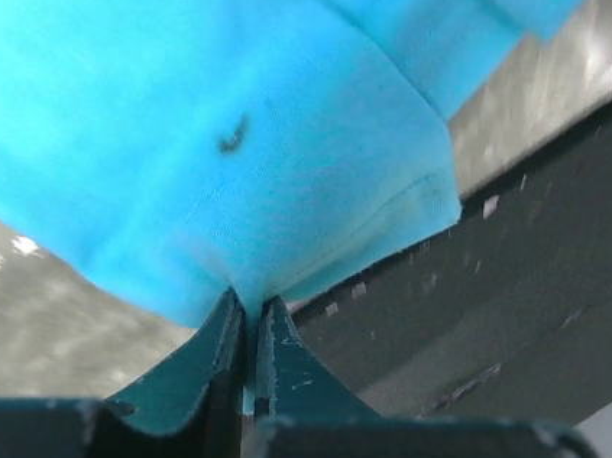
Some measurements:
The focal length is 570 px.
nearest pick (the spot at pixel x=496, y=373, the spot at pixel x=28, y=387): spot at pixel x=28, y=387
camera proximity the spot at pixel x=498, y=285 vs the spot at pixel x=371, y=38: spot at pixel x=371, y=38
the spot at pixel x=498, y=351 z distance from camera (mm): 215
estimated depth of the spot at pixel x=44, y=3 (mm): 135
